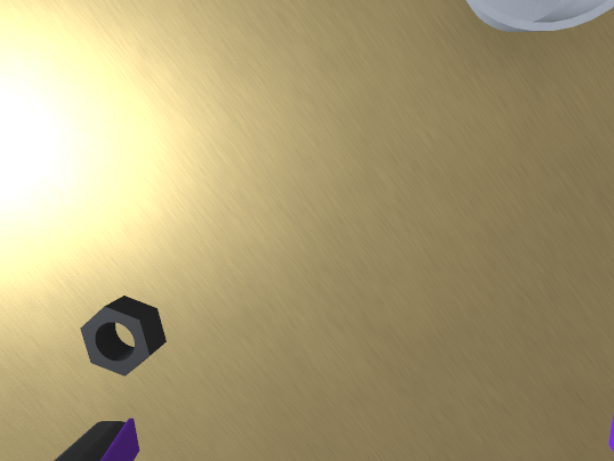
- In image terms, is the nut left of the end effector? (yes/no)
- Yes
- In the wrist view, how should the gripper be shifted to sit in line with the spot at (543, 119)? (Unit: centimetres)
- Right 8.9 cm; up 4.1 cm
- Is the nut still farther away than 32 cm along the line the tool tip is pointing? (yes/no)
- No
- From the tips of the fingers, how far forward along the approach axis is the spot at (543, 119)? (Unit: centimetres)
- About 19.5 cm
